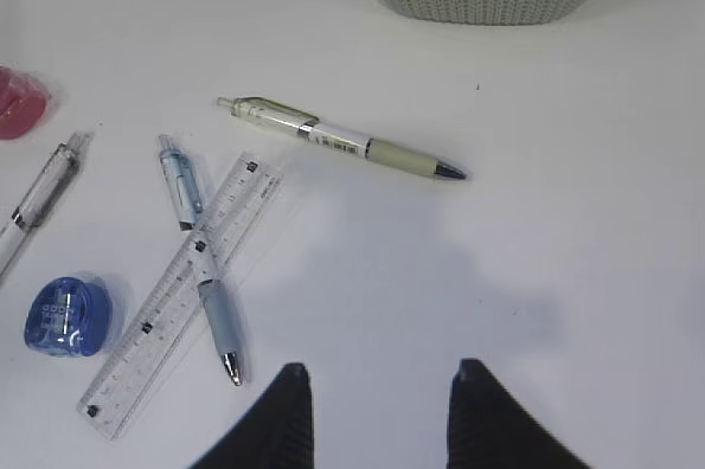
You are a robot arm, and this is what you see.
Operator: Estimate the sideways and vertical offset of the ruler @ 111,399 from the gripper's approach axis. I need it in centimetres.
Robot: You'd move 13.2 cm to the left and 11.7 cm down.
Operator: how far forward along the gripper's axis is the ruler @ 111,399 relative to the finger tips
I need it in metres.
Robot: Approximately 0.146 m.
